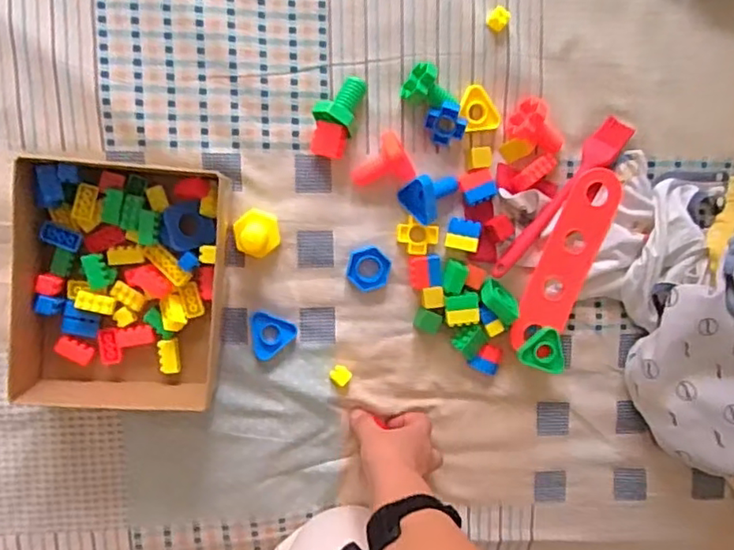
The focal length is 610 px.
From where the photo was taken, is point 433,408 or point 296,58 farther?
point 433,408

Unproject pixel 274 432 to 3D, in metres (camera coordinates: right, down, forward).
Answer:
(-0.094, 0.159, 0.618)

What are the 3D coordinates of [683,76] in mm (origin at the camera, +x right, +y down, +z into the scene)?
(326, -204, 626)

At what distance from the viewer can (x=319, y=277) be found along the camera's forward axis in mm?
615

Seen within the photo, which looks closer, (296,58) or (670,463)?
(296,58)

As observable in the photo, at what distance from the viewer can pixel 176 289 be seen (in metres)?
0.573

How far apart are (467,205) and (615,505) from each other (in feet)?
1.215

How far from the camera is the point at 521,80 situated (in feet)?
1.999

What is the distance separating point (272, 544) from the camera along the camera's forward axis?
652mm

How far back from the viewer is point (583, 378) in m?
0.651

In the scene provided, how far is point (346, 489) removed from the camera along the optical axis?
655 millimetres

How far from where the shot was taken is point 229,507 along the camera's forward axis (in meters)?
0.636

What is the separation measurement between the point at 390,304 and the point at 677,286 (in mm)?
283

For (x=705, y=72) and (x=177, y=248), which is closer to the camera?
(x=177, y=248)

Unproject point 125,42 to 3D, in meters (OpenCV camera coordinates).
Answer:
(-0.222, -0.214, 0.559)

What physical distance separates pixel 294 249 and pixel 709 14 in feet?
1.602

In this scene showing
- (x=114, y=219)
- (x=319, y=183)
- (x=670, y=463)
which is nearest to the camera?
(x=114, y=219)

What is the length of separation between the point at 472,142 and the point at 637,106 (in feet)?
0.576

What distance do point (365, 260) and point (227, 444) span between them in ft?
0.755

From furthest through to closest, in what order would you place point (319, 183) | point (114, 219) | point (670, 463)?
point (670, 463) → point (319, 183) → point (114, 219)

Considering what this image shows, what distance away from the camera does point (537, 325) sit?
62.5 centimetres

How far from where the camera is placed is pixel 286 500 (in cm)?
64.2

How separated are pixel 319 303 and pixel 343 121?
181 millimetres
